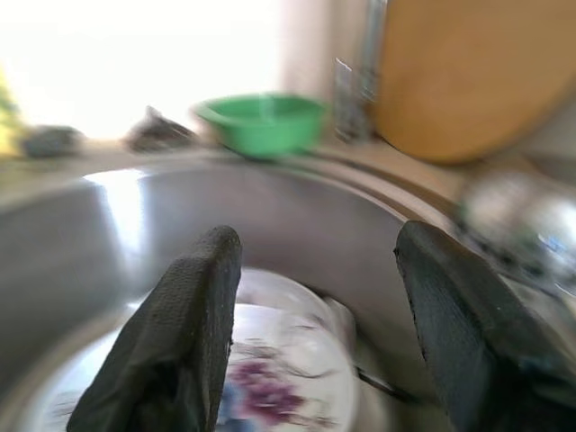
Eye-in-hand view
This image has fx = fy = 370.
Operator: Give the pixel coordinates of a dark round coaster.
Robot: no dark round coaster in this image
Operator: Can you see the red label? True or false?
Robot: false
Operator: Who is nearer to the camera, the spot at pixel (x=278, y=46) or the plate at pixel (x=271, y=388)?
Robot: plate at pixel (x=271, y=388)
